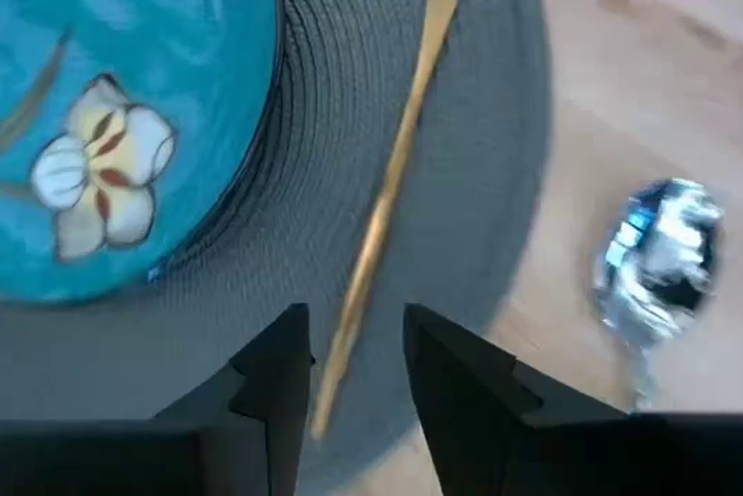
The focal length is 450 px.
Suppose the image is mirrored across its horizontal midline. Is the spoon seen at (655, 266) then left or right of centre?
right
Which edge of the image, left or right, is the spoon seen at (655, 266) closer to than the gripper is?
right
